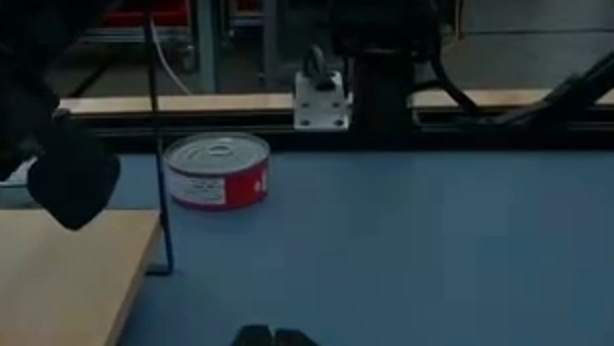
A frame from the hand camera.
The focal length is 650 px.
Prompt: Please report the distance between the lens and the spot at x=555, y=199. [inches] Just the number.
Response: 20.7

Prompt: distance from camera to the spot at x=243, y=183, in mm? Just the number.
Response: 502

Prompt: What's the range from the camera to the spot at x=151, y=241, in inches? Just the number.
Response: 14.8

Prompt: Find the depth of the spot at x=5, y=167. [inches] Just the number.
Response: 11.7

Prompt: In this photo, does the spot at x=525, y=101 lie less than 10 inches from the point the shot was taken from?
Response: No.

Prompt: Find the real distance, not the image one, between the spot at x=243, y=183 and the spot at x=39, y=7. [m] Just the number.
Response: 0.252

